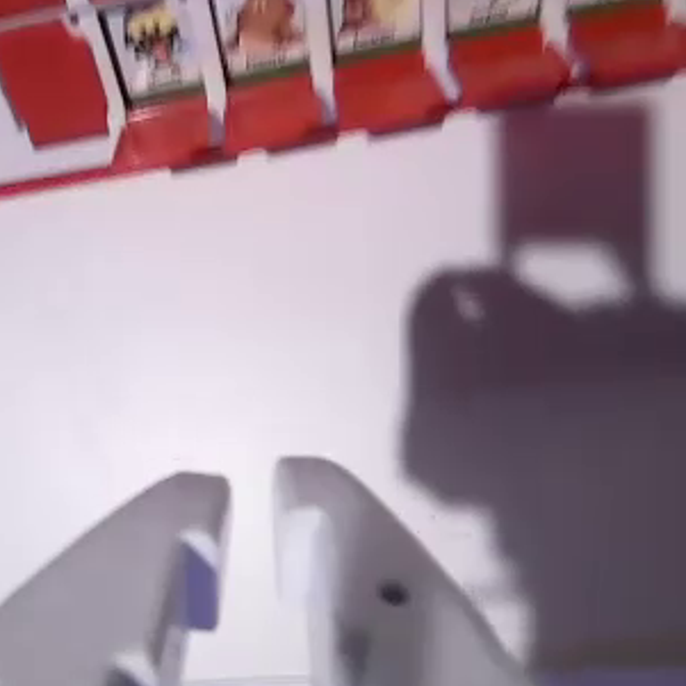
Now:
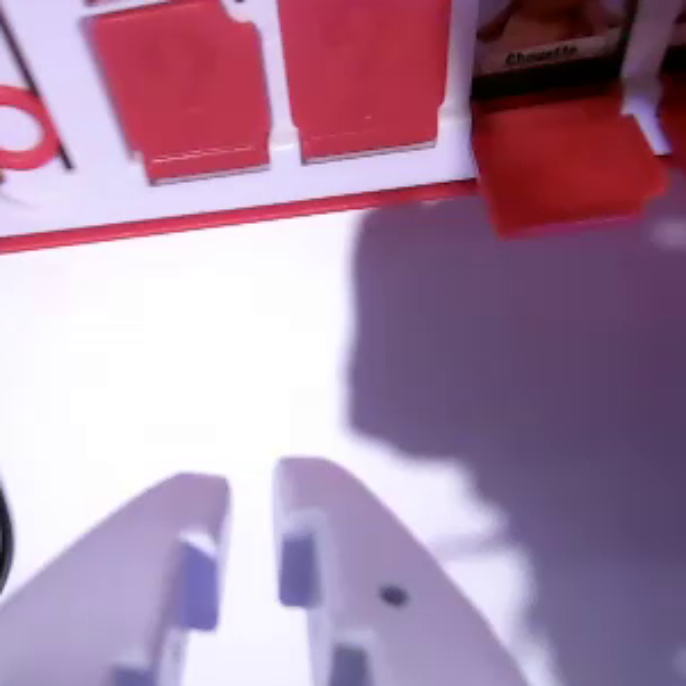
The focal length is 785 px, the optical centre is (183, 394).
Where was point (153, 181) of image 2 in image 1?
[36, 147]
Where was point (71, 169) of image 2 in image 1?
out of view
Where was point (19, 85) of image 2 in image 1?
out of view
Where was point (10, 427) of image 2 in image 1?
out of view
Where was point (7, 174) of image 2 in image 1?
out of view
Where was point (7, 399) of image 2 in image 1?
out of view
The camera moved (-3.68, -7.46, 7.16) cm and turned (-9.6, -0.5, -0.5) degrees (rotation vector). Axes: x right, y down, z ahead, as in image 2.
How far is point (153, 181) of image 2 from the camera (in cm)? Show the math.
In image 1: (36, 147)
Lens distortion: small
Without the rotation = (36, 147) rotated by (9.6, 0.5, 0.5) degrees = (36, -8)
Parallax in y = -8 - 181 = -189 px
Pixels from centre = -8 - 394 = -402 px
Depth = (focal length · move down - pixels from centre · move ahead) / parallax = (785 · (-7.46) - (-402) · 7.16) / (-189) = (-5856.1 - (-2878.32)) / (-189) = -2977.78 / (-189) = 15.8 cm
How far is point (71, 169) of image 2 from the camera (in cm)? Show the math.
In image 1: out of view, so can't triangulate
Depth by eye ≈ 16.2 cm
